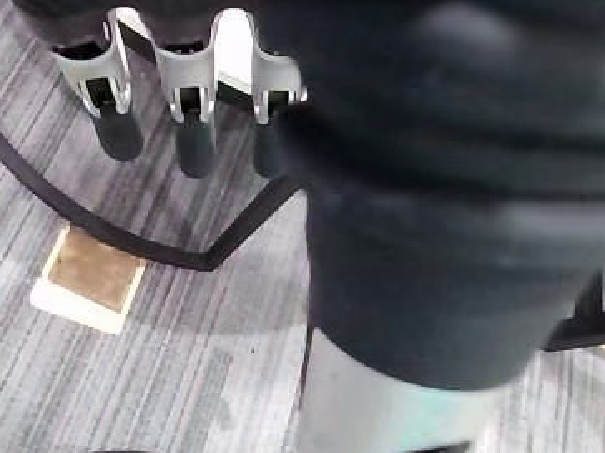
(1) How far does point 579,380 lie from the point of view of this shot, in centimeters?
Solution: 94.6 cm
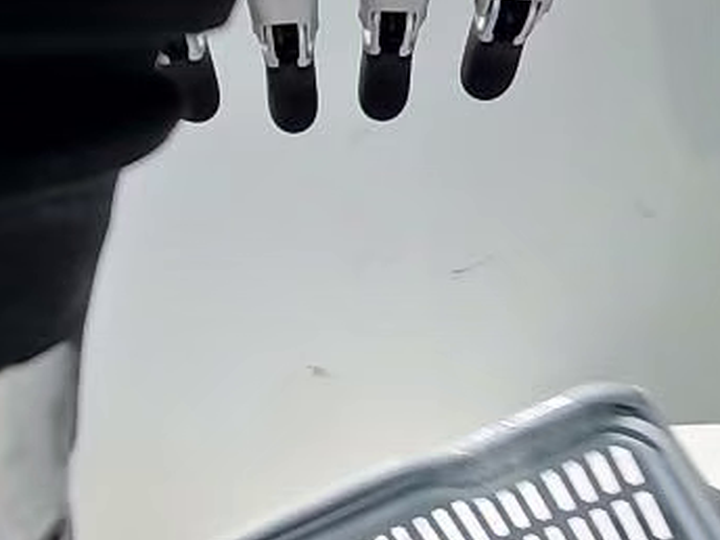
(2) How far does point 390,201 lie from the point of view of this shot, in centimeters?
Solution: 69.9 cm
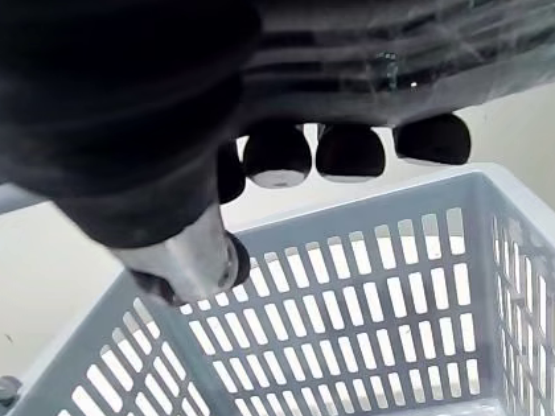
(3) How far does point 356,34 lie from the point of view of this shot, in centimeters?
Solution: 7.7 cm
